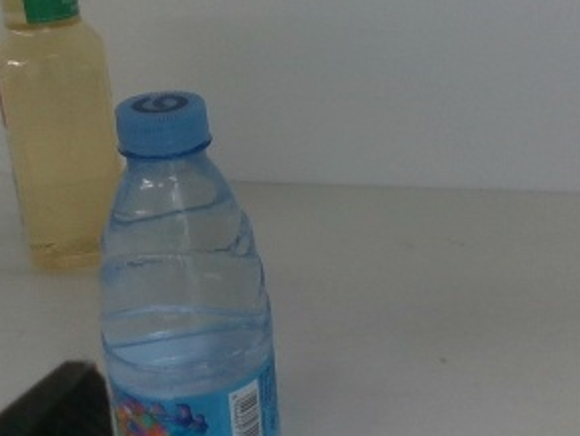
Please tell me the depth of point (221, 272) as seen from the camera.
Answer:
32.6 centimeters
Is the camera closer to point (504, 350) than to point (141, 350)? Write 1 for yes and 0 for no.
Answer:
0
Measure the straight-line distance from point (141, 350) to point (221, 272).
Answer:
4.0 centimeters
